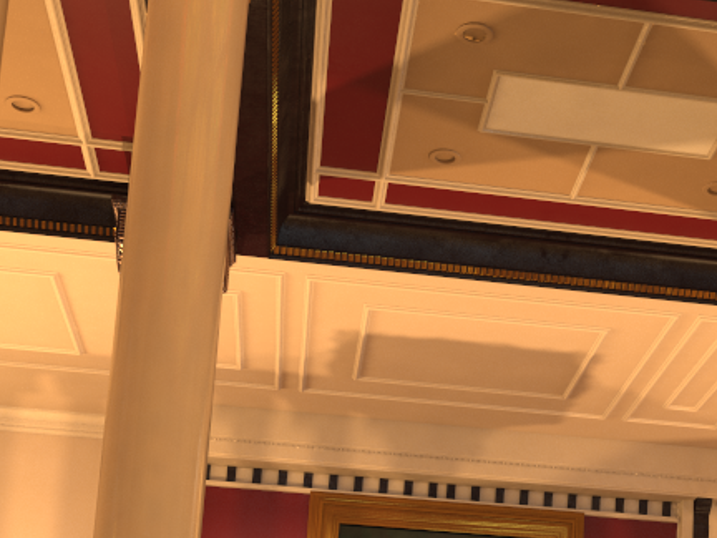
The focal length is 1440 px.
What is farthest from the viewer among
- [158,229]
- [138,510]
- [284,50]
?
[284,50]

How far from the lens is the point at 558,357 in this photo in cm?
1142

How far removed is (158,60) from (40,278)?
5.61 metres

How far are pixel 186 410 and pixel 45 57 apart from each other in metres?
3.51

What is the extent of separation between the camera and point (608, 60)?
7517mm

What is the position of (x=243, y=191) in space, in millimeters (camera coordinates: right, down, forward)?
(-639, -392, 8420)

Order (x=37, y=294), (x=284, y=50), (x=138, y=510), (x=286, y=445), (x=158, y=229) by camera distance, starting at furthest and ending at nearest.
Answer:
(x=286, y=445)
(x=37, y=294)
(x=284, y=50)
(x=158, y=229)
(x=138, y=510)

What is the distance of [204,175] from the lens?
5.30 metres

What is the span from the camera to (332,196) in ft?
29.7

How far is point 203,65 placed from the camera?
5441mm

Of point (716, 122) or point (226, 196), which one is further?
point (716, 122)

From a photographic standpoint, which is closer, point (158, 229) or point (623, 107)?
point (158, 229)

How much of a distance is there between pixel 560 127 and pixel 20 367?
6074 millimetres

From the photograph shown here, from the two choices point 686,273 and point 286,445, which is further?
point 286,445

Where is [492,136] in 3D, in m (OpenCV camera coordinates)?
(0.71, -0.70, 8.27)

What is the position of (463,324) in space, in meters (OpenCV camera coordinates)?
(0.77, 0.40, 10.96)

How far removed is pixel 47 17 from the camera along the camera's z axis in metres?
7.66

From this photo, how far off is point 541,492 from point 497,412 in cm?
115

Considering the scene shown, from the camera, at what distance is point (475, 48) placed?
7.54m

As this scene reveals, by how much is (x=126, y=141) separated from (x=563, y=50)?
260 centimetres

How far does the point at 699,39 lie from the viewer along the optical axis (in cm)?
728

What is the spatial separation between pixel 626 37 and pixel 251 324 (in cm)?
472

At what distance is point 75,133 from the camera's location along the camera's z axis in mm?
8653
